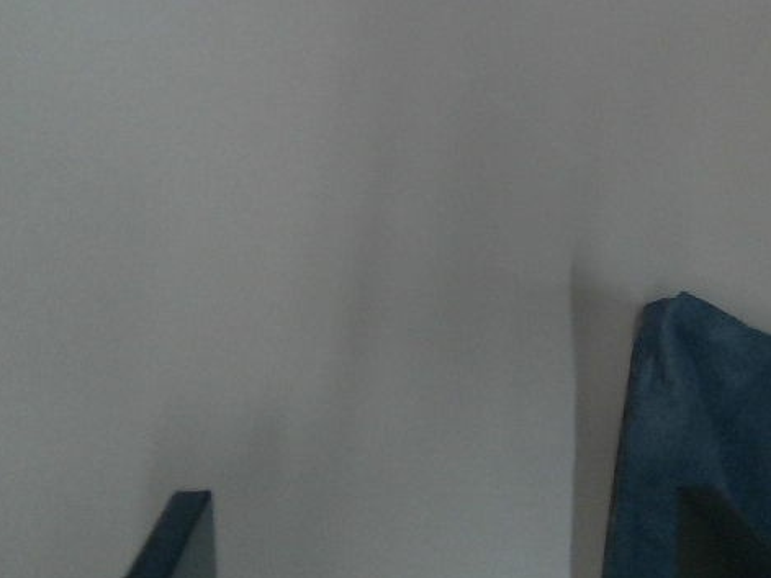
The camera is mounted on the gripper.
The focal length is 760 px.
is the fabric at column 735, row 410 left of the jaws no
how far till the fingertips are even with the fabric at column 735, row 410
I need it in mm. That'd be 99 mm.
